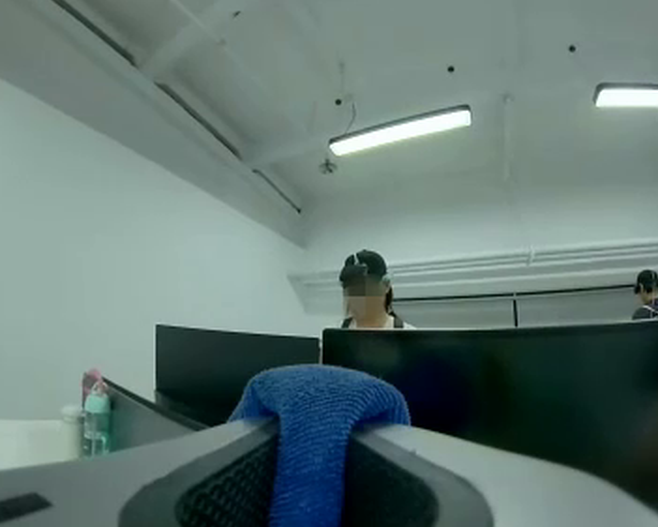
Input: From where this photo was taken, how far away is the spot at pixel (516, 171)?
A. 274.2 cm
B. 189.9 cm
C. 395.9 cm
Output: A. 274.2 cm
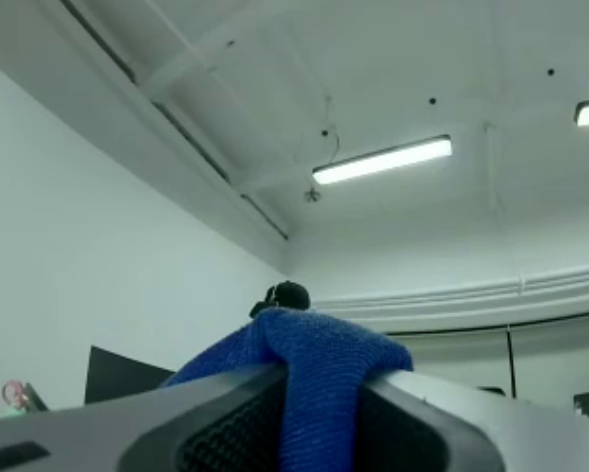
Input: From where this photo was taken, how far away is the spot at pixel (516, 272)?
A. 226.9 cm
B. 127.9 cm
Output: A. 226.9 cm
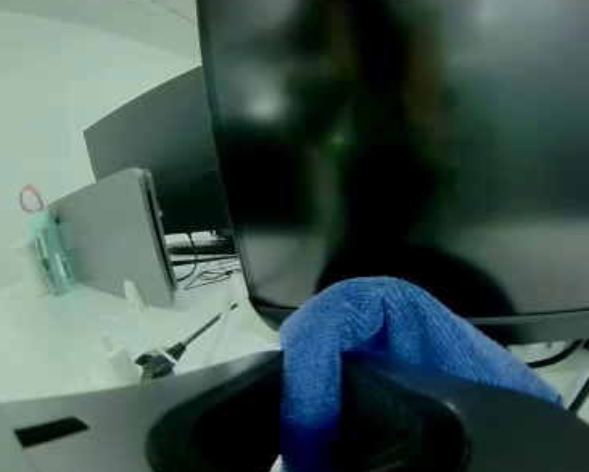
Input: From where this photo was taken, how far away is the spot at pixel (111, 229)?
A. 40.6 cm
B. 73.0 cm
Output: A. 40.6 cm
